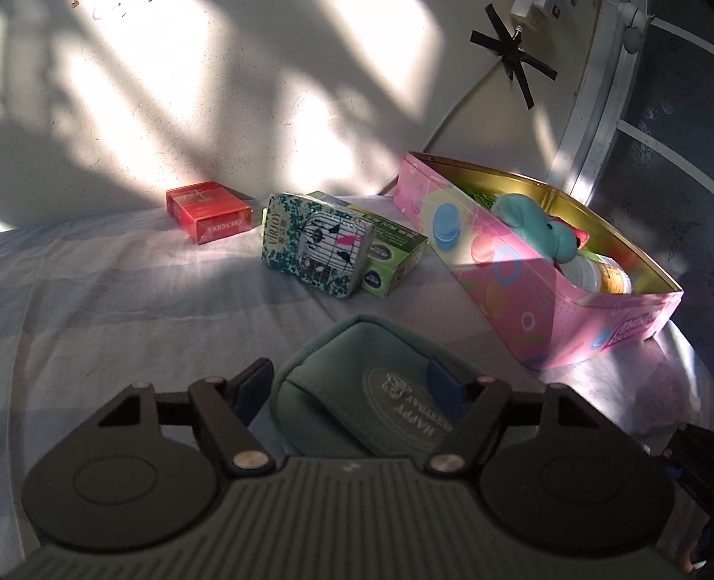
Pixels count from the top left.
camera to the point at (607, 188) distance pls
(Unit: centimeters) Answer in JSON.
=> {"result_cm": 51.2}
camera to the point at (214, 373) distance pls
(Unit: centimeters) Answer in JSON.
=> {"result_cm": 16.4}
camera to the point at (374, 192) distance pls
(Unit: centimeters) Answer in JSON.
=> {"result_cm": 43.4}
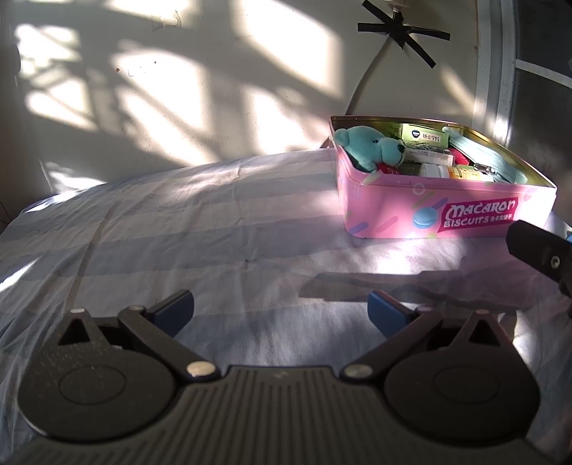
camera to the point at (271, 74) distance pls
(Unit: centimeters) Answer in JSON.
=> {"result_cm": 42.4}
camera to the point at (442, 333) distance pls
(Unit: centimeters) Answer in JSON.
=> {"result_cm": 7.8}
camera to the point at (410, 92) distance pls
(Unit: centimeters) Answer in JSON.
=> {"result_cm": 46.6}
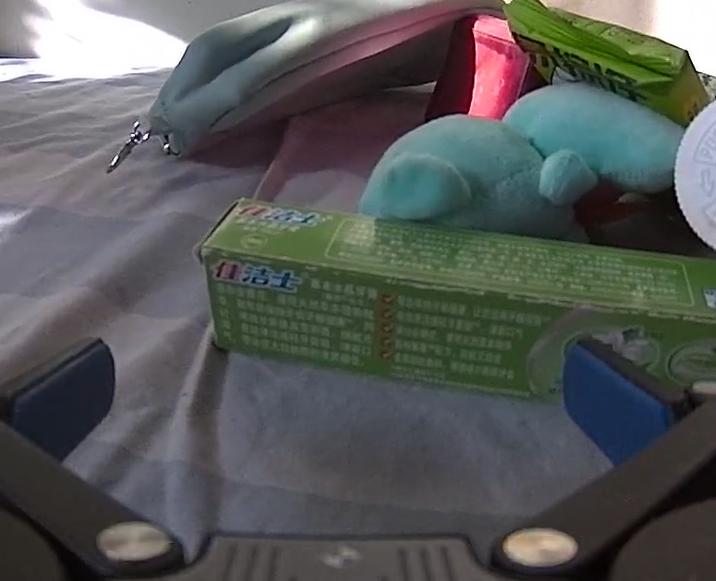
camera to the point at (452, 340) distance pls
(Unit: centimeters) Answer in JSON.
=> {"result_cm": 19.4}
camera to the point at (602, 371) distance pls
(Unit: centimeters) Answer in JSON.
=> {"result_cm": 12.6}
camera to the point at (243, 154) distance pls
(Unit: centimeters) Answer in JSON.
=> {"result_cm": 34.2}
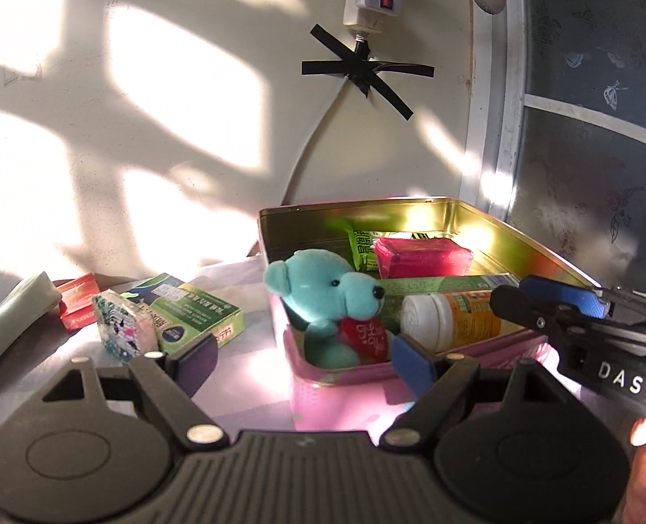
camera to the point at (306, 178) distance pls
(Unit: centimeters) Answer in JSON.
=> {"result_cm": 45.0}
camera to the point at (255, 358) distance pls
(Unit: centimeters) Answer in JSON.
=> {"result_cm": 27.5}
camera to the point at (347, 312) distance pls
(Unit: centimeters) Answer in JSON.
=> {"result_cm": 22.9}
